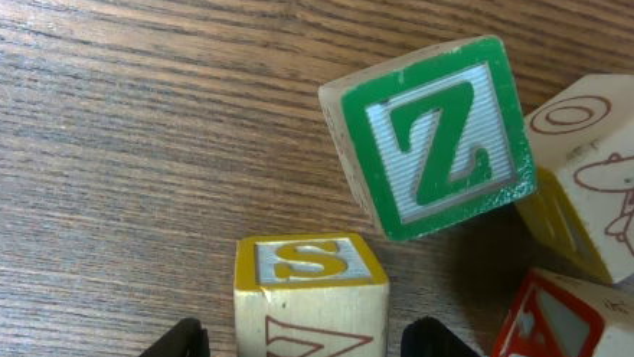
Q: Guess how far the spot at (x=335, y=167) is from the lens.
a. 196 millimeters b. 113 millimeters
A: b
Q: Range to the spot at (x=159, y=210)?
a. 196 millimeters b. 111 millimeters
A: b
Q: What's the camera's distance to the spot at (x=123, y=128)?
a. 107 millimeters b. 22 millimeters c. 63 millimeters d. 38 millimeters
A: a
Q: What's the range from the camera to the spot at (x=566, y=284)?
a. 115 millimeters b. 63 millimeters c. 208 millimeters
A: a
Q: What distance separates the spot at (x=497, y=220) from the camera?
a. 259 millimeters b. 120 millimeters c. 558 millimeters
A: b
